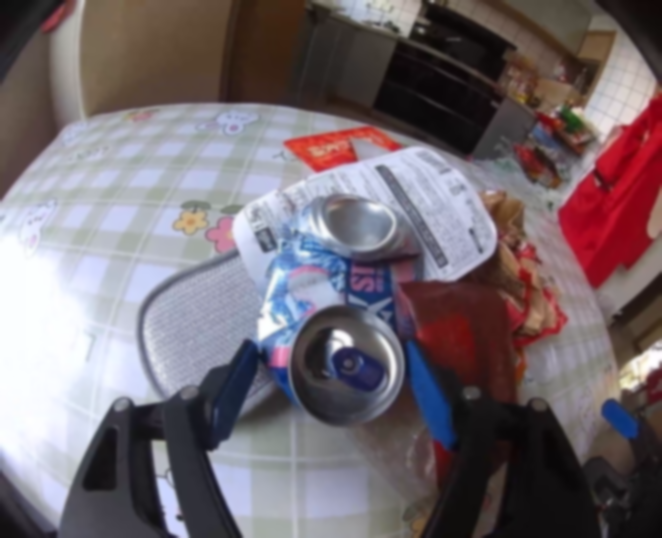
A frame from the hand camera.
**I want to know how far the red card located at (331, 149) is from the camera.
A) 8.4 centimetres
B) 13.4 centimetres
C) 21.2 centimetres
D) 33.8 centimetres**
C

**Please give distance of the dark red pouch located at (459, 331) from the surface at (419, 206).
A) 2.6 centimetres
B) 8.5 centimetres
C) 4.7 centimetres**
B

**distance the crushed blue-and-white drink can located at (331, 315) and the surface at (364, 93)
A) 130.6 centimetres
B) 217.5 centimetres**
B

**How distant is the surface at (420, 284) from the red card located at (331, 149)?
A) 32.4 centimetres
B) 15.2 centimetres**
B

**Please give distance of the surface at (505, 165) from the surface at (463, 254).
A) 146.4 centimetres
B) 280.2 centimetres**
A

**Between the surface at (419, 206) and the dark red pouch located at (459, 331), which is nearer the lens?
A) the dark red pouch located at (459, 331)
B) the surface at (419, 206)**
A

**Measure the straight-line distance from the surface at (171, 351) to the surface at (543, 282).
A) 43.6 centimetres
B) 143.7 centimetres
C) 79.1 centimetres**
A

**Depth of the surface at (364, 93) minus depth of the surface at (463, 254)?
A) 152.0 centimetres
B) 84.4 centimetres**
A

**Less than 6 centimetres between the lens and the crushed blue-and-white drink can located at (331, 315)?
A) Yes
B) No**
B

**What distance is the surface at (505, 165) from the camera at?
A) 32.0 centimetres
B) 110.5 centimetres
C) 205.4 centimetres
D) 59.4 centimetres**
B

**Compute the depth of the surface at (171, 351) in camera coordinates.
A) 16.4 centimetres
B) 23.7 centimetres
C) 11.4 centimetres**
C

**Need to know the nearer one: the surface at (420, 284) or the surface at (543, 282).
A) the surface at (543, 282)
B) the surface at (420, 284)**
B

